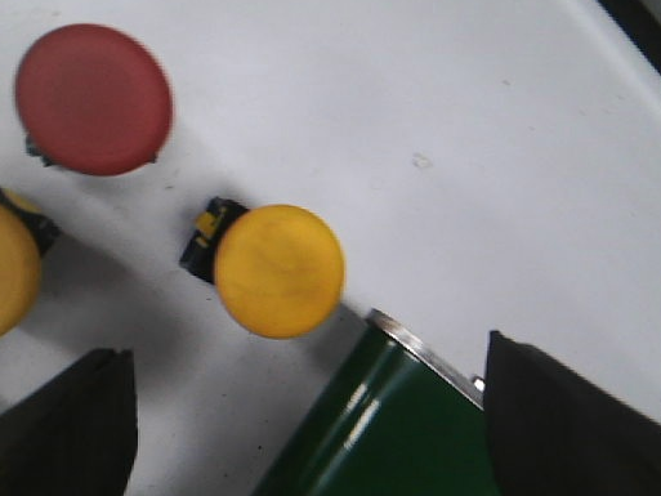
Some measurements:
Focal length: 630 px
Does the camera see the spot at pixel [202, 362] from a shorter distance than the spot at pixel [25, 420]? No
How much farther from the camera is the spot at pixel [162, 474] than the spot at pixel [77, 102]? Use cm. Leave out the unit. 8.5
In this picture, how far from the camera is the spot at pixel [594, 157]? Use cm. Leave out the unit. 30.5
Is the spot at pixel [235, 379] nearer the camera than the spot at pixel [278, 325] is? No
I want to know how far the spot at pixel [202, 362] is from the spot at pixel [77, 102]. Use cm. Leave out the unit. 12.1
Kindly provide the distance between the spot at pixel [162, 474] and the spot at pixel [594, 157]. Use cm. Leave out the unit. 23.8
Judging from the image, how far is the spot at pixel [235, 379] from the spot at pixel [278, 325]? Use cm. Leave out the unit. 8.0
